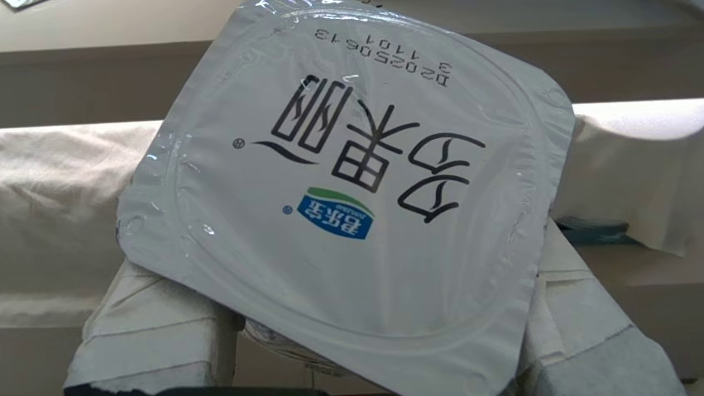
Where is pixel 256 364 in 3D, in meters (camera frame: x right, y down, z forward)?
(-0.180, 0.307, 0.997)

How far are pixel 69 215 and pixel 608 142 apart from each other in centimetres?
83.9

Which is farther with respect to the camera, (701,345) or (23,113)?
(701,345)

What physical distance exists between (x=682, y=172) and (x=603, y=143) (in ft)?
0.450

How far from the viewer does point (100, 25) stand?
0.538 metres

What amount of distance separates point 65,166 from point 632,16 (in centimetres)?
81.2

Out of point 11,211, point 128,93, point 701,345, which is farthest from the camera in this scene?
point 701,345

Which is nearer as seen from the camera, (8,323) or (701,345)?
(8,323)

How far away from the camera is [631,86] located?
2.064ft

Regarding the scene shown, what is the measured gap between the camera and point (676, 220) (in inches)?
36.34

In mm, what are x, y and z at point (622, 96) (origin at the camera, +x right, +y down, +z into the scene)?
(307, -118, 641)

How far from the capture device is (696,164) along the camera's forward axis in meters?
0.883

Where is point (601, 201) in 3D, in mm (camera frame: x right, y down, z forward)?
(401, 3, 918)

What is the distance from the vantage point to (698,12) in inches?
23.19

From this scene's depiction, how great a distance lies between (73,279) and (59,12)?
49.1 centimetres

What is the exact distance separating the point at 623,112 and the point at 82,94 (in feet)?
2.501

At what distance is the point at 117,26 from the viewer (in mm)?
536

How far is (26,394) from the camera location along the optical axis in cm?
104.6

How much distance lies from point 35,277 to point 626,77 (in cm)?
91.5

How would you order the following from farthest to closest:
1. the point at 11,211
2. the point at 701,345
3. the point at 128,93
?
the point at 701,345
the point at 11,211
the point at 128,93

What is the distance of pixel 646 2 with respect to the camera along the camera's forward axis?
60.2cm

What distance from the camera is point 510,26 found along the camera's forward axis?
560 millimetres

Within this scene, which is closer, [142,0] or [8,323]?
[142,0]
